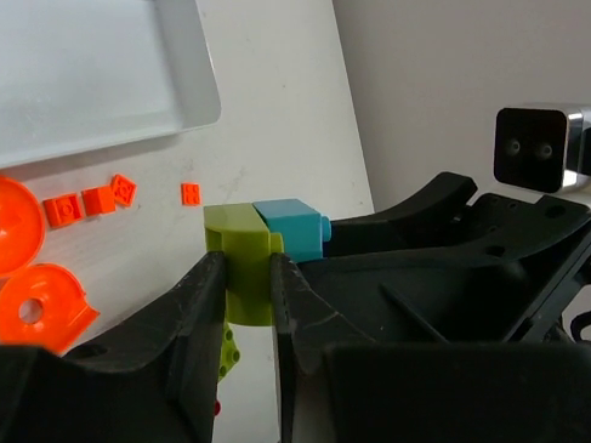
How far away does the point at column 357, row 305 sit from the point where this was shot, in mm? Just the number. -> 172
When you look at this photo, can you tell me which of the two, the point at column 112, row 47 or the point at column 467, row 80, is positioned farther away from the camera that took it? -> point at column 467, row 80
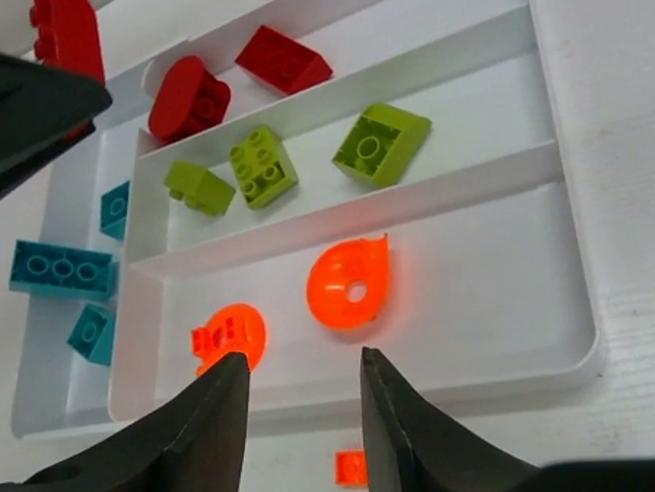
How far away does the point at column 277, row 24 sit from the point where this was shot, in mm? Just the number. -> 398
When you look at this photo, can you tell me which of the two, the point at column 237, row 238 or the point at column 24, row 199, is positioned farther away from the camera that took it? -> point at column 24, row 199
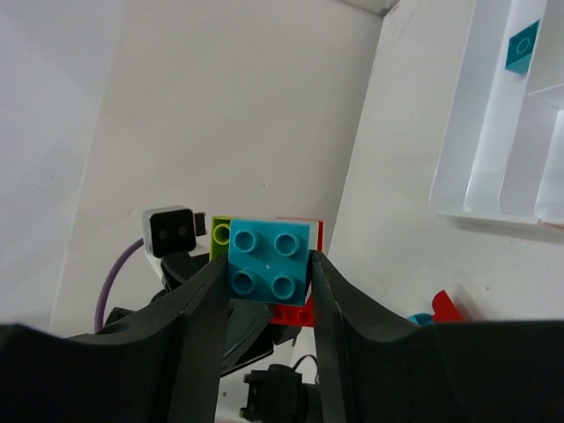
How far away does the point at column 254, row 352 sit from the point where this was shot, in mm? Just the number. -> 264
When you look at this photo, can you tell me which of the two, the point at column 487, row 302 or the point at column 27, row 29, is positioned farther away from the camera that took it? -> point at column 27, row 29
